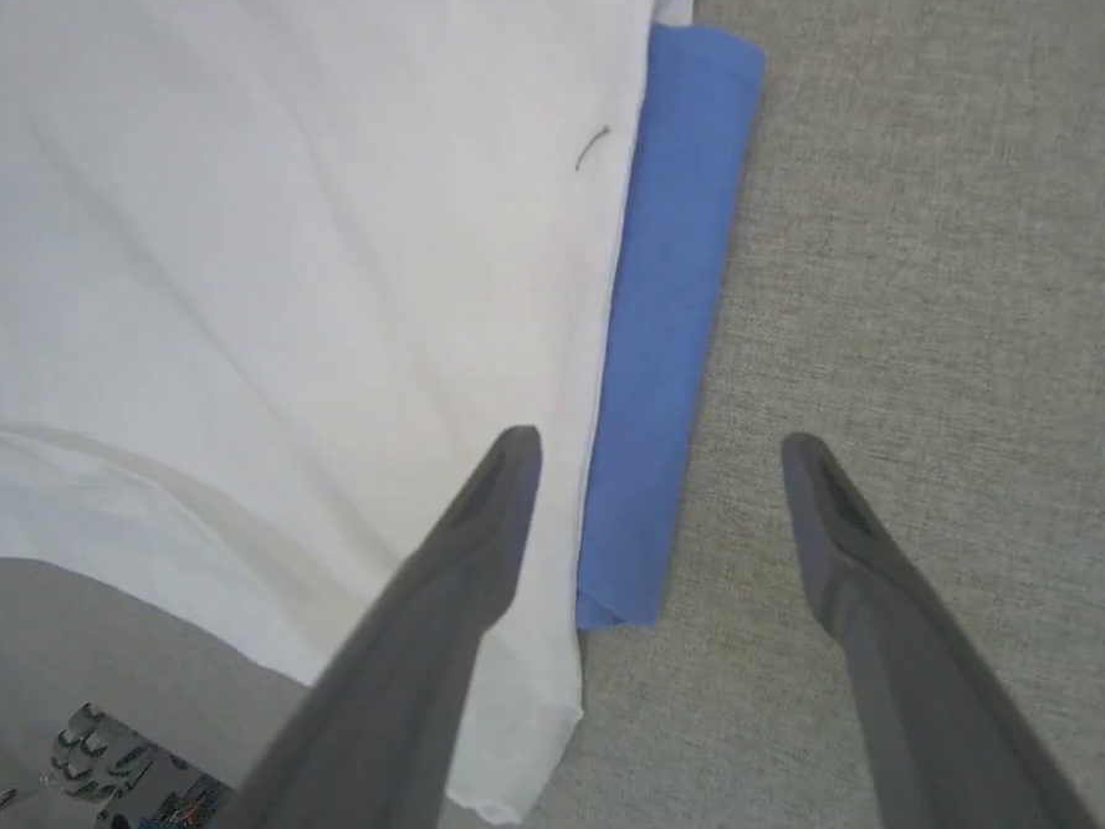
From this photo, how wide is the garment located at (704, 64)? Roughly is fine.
roughly 2 cm

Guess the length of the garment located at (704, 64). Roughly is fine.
Estimated 15 cm.

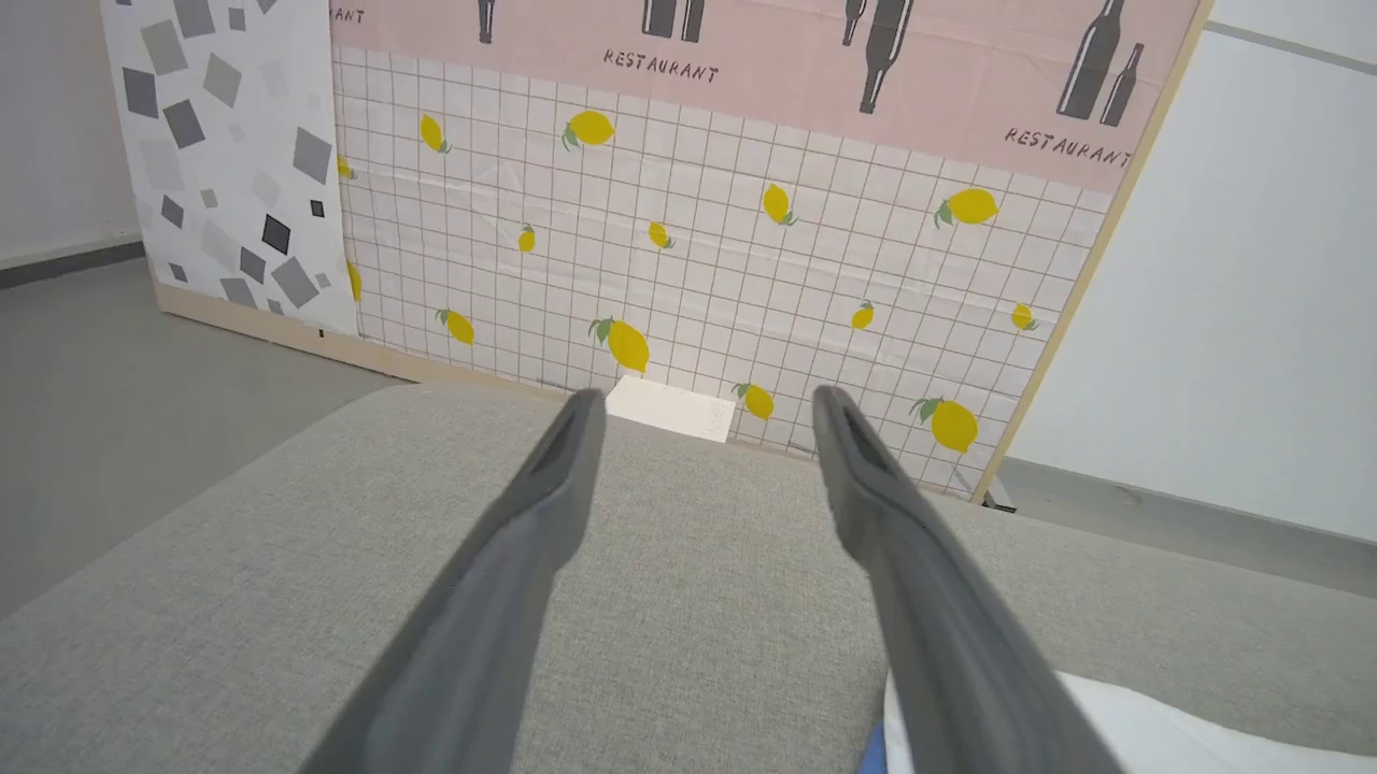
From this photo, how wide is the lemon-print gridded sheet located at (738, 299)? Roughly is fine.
roughly 47 cm

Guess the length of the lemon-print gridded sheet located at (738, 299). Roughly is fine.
Estimated 127 cm.

